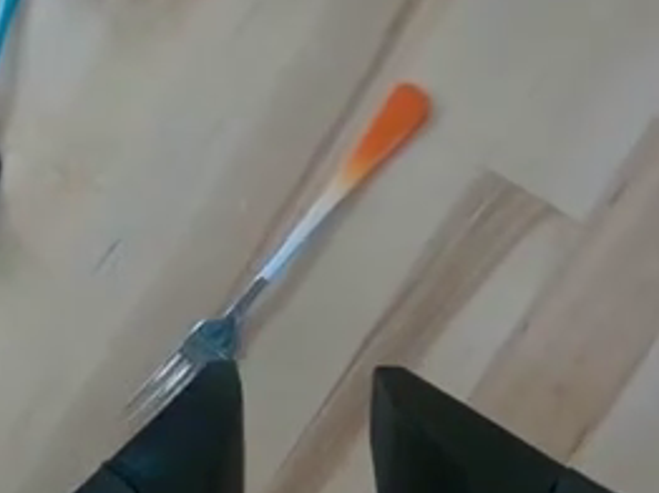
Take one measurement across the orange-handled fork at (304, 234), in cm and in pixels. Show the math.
Physical size ~ 17.2 cm
Edge pixels: (148, 419), (425, 93)
Size in pixels = sqrt((425 - 148)**2 + (419 - 93)**2) = 428 px
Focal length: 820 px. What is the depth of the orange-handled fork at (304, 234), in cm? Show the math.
Distance from the camera = focal length * physical size / size in pixels = 820 * 17.2 / 428 = 33.0 cm
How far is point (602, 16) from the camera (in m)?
0.31
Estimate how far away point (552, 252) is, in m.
0.30
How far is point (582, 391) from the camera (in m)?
0.30
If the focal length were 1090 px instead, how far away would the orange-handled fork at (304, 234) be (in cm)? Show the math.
Distance from the camera = focal length * physical size / size in pixels = 1090 * 17.2 / 428 = 43.8 cm
